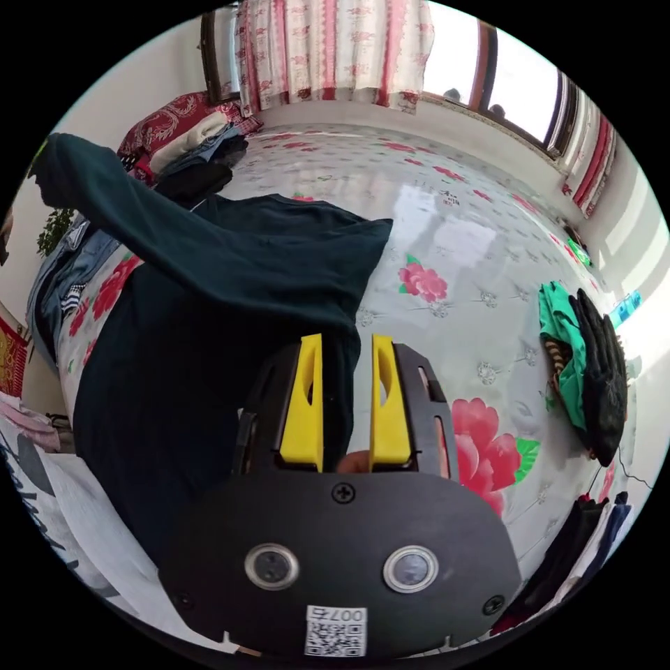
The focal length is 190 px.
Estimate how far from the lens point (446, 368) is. Around 22.0 cm
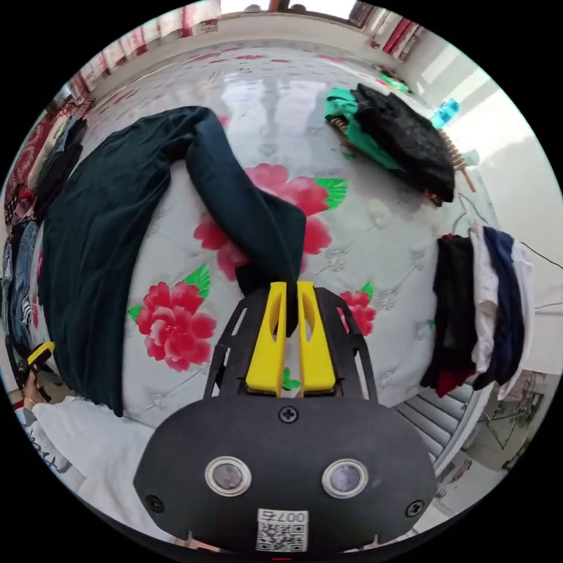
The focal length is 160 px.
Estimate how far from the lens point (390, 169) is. Around 25.1 cm
